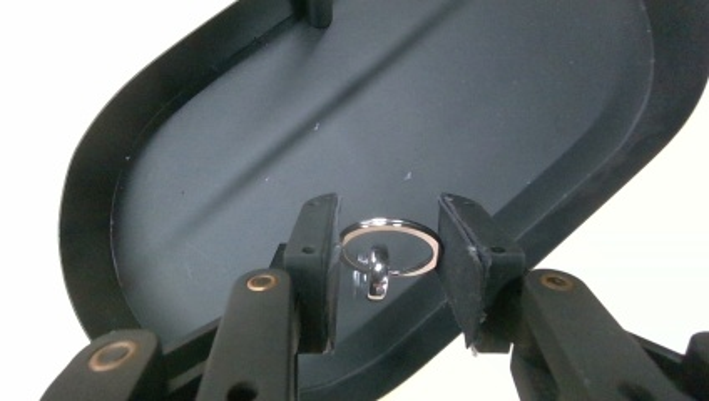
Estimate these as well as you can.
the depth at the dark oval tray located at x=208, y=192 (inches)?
6.4 in.
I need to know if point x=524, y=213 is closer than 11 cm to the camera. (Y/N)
N.
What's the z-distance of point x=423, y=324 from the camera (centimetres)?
16.5 cm.
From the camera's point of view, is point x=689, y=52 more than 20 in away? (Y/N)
N.
